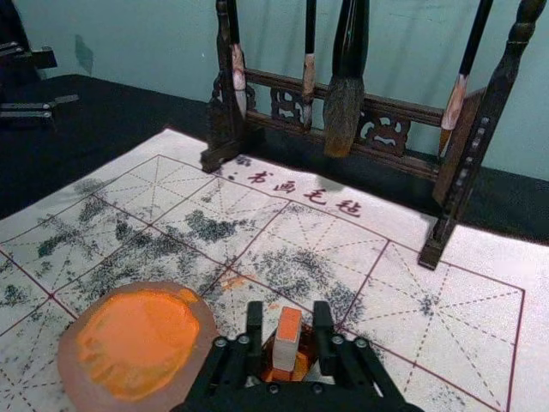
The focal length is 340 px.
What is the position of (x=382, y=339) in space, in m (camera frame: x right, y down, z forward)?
(0.072, 0.088, 0.221)

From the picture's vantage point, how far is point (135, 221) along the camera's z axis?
330mm

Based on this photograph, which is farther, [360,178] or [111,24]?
[111,24]

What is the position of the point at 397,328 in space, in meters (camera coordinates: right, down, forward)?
(0.084, 0.082, 0.226)

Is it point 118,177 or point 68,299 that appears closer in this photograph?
point 68,299

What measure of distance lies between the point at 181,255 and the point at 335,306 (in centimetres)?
13.6

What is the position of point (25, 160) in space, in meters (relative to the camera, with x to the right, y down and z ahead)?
(-0.321, -0.059, 0.434)

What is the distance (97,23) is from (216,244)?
0.539m

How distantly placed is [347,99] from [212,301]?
0.605 feet

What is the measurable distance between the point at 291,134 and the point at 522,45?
0.195 meters

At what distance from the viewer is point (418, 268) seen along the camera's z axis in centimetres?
26.5

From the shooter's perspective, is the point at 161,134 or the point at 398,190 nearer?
the point at 398,190

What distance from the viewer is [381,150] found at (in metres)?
0.292

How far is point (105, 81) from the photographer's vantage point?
2.176ft

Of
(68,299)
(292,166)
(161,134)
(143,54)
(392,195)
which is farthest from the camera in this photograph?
(143,54)

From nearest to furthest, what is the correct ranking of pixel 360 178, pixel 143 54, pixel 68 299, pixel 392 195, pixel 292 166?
1. pixel 68 299
2. pixel 392 195
3. pixel 360 178
4. pixel 292 166
5. pixel 143 54

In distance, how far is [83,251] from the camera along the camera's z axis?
0.302 m

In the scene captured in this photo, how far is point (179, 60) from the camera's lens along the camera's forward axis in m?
0.538

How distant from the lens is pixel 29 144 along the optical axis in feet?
1.537

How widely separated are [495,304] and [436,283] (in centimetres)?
3.9

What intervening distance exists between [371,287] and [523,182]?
0.220m

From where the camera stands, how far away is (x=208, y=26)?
477 mm

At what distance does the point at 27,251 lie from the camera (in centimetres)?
30.4
